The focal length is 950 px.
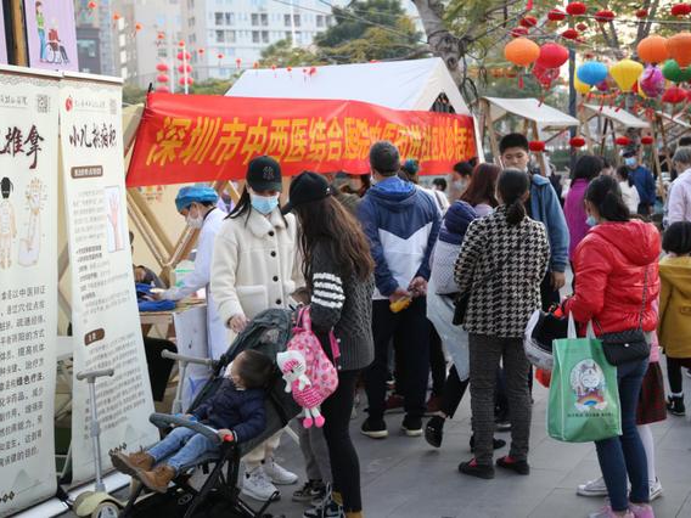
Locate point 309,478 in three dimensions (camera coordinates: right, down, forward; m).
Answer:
(-0.20, 1.20, 5.22)

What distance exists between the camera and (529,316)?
540cm

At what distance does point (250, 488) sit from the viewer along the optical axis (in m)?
5.36

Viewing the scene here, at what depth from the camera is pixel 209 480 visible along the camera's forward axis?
4.23 meters

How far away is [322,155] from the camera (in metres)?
7.87

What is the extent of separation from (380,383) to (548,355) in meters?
1.86

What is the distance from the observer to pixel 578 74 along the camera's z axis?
1691 centimetres

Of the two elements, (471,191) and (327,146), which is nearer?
(471,191)

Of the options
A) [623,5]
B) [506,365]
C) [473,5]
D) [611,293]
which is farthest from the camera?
[623,5]

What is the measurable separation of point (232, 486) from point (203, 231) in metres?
2.20

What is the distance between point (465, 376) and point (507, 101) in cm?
867

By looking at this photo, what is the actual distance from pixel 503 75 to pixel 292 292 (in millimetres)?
15466

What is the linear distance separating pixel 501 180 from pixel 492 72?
641 inches

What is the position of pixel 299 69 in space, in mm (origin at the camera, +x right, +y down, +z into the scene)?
(-537, -2225, 11212)

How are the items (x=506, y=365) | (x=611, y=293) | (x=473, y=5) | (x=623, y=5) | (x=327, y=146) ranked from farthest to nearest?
(x=623, y=5) → (x=473, y=5) → (x=327, y=146) → (x=506, y=365) → (x=611, y=293)

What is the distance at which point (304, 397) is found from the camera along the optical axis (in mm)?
4322

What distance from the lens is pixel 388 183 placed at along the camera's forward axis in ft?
20.8

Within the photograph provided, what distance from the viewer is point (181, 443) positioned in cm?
441

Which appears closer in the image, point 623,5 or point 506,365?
point 506,365

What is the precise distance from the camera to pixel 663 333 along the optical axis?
678 centimetres

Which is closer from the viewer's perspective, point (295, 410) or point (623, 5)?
point (295, 410)

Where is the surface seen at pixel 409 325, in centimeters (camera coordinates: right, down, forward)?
(43, 45, 650)

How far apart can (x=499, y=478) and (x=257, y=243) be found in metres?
1.97
